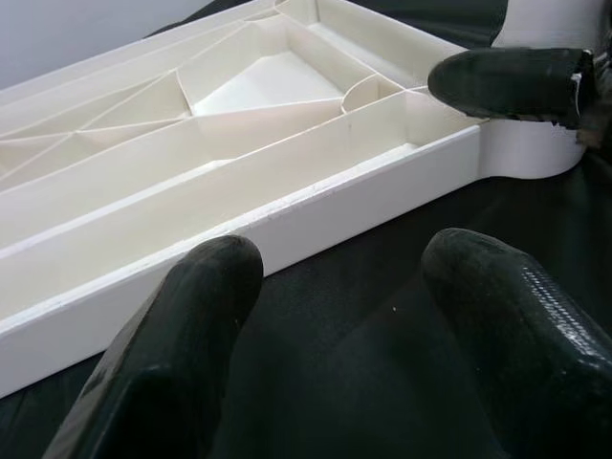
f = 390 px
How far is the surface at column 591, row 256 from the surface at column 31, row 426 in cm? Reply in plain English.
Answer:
I get 24.4 cm.
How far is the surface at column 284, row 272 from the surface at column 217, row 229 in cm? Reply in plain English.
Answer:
I get 4.5 cm.
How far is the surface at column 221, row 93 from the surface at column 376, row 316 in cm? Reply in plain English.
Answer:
I get 23.7 cm.
